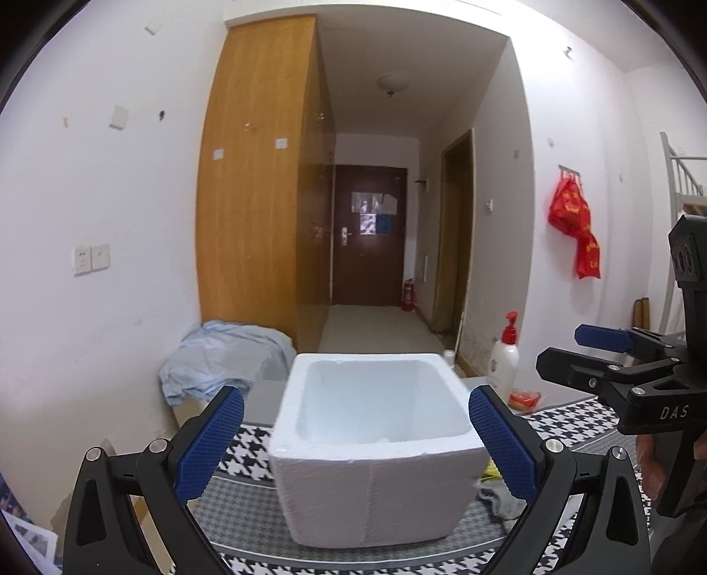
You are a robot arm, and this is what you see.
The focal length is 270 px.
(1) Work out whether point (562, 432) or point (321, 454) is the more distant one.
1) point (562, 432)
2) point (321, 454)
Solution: 1
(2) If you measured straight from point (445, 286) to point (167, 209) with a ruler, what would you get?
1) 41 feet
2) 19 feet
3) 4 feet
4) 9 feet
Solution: 4
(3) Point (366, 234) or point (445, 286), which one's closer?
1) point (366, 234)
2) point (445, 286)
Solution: 2
